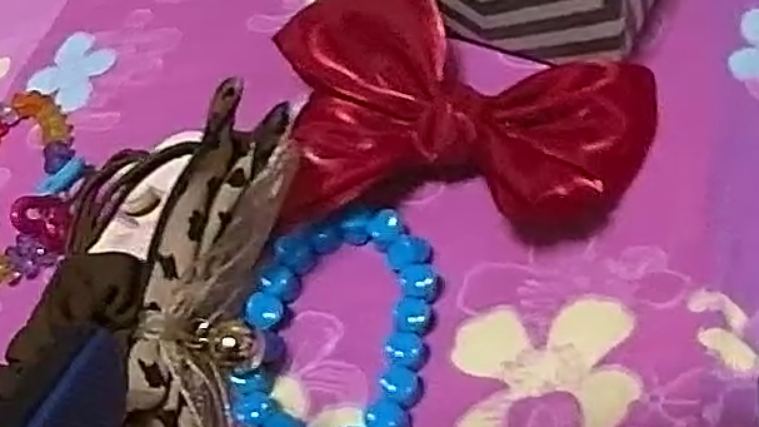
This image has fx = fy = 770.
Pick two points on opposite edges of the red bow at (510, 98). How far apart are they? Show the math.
Physical size ≈ 9.7 cm
Endpoints: (310, 93), (655, 103)
Apparent size = √((655 - 310)² + (103 - 93)²) = 345 px
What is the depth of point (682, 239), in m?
0.19
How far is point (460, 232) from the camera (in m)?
0.20
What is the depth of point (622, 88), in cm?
20.5
